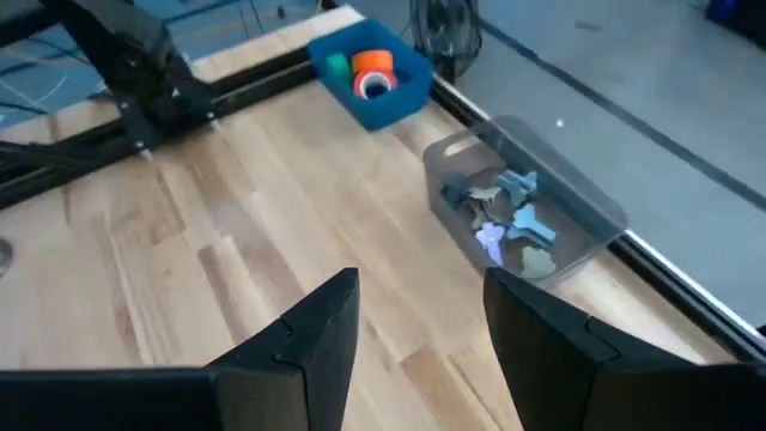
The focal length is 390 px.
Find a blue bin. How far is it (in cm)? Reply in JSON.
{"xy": [378, 111], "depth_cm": 56.0}
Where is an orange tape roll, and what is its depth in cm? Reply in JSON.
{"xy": [376, 59], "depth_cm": 56.6}
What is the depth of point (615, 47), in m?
2.148
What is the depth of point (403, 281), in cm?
44.3
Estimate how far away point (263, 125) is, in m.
0.607
